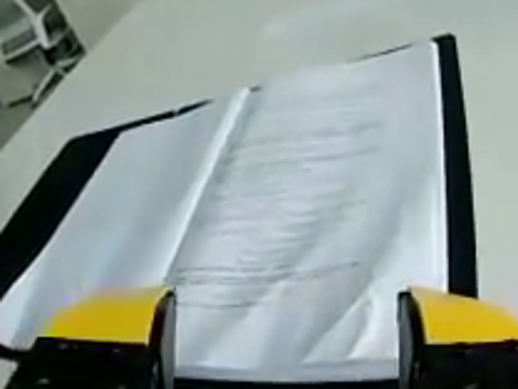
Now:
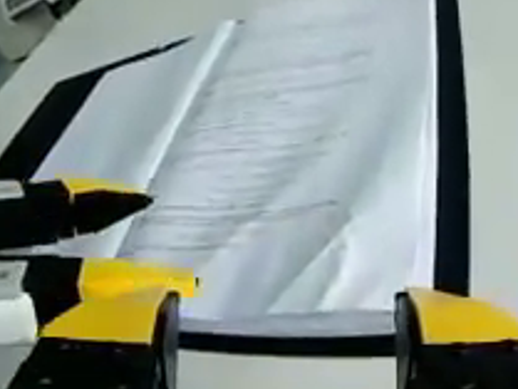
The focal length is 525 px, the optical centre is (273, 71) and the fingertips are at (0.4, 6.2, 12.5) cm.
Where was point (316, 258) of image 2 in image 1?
[344, 315]
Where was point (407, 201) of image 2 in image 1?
[424, 261]
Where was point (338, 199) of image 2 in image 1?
[361, 261]
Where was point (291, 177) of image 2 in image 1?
[315, 240]
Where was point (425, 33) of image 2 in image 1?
[431, 107]
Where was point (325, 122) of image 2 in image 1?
[344, 190]
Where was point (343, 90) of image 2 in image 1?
[358, 160]
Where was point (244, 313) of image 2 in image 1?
[279, 363]
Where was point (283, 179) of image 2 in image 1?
[308, 242]
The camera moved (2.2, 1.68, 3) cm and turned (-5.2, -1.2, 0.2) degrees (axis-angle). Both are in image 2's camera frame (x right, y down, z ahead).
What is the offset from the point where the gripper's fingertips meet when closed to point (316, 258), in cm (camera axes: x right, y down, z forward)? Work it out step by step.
Same point in image 1: (344, 315)
Lens distortion: too large to triangulate
Depth by eye ≈ 22.2 cm
Right of the camera ≈ 1.9 cm
Down from the camera ≈ 8.4 cm
Offset = (right, down, depth) − fingertips = (1.9, 8.4, 22.2) − (0.4, 6.2, 12.5) = (1.5, 2.2, 9.7) cm
If I closed now, would that point be between the fingertips? no
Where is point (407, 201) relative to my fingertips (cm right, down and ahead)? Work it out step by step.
Same point in image 1: (424, 261)
Lens distortion: too large to triangulate
Depth by eye ≈ 22.5 cm
Right of the camera ≈ 6.0 cm
Down from the camera ≈ 5.9 cm
Offset = (right, down, depth) − fingertips = (6.0, 5.9, 22.5) − (0.4, 6.2, 12.5) = (5.6, -0.3, 10.0) cm
If I closed now, would that point be between the fingertips? no
